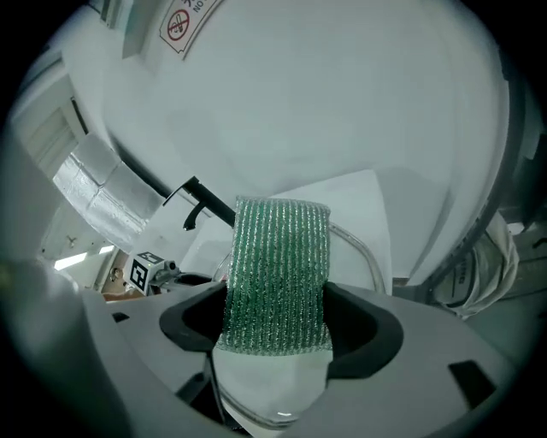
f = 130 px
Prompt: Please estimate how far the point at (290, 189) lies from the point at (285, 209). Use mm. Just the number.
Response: 220

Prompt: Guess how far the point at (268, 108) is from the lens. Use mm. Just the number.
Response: 177

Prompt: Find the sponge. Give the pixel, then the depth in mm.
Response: (278, 269), 82 mm

